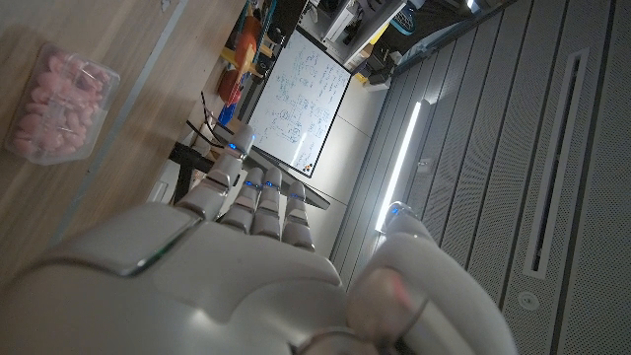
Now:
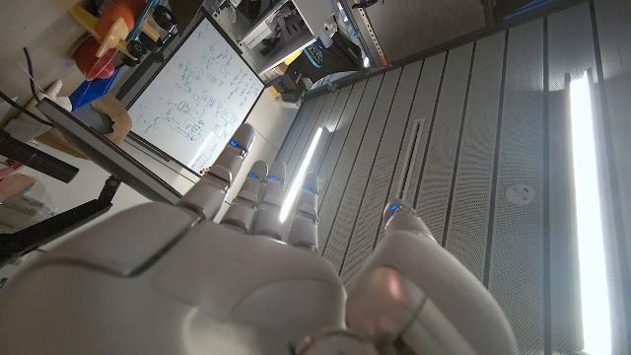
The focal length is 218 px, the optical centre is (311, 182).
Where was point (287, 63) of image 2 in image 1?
[373, 43]
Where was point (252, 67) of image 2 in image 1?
[337, 59]
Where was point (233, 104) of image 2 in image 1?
[323, 100]
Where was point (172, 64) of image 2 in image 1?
[271, 79]
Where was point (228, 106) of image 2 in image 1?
[319, 104]
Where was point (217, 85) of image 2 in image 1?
[309, 86]
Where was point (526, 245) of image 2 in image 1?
out of view
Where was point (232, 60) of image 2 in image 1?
[318, 59]
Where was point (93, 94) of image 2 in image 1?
[225, 119]
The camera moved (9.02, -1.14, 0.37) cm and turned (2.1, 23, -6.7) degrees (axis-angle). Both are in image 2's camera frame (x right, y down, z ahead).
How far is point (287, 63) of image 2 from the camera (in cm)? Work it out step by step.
Same point in image 1: (373, 43)
Lens distortion: small, but non-square pixels can throw off triangulation
Estimated depth ≈ 209.6 cm
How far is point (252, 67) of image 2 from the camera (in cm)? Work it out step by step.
Same point in image 1: (337, 59)
Lens distortion: small, but non-square pixels can throw off triangulation
Estimated depth ≈ 217.4 cm
